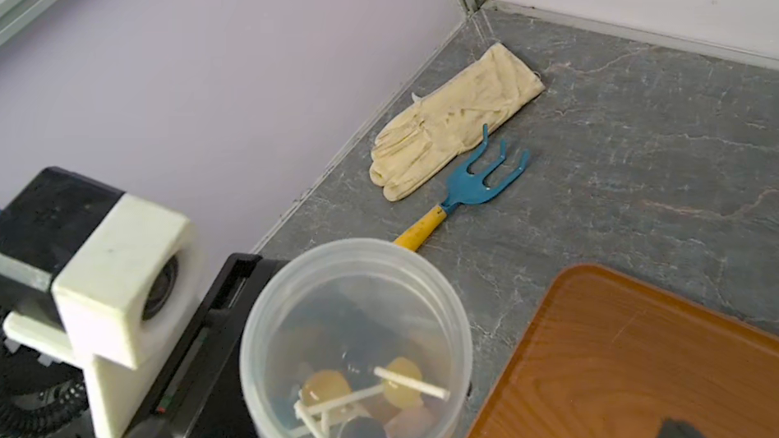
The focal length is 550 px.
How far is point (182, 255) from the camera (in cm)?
15.4
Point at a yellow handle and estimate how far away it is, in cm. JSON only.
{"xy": [424, 228], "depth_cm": 62.9}
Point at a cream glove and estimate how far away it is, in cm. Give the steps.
Position in the image: (495, 84)
Edges: (371, 178), (524, 64)
Size in the image = sqrt((524 - 371)^2 + (178 - 64)^2) = 191 px
Real size: about 24.4 cm
Distance from the camera = focal length * real size / size in the image = 550 * 24.4 / 191 = 70.3 cm
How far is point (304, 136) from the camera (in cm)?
80.3
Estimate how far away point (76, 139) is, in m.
0.628
